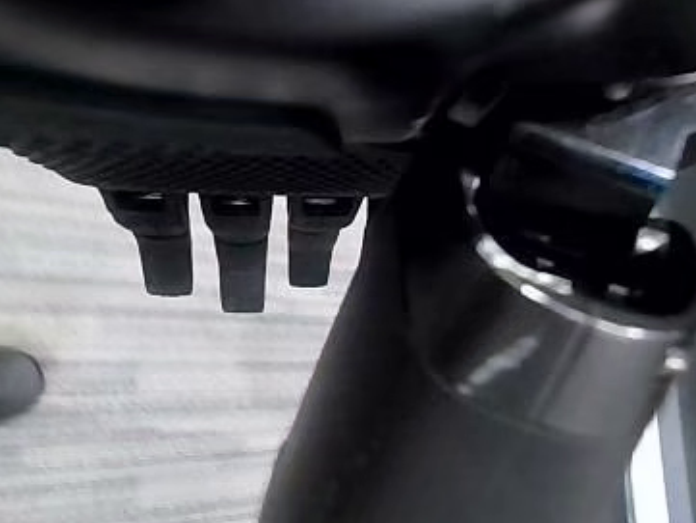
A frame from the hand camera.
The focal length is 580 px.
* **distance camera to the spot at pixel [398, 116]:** 6 cm
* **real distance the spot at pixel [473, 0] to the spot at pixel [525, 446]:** 4 cm
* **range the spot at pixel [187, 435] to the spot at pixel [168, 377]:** 6 cm
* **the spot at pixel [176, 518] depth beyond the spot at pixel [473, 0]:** 52 cm
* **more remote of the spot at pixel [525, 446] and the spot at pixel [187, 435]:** the spot at pixel [187, 435]
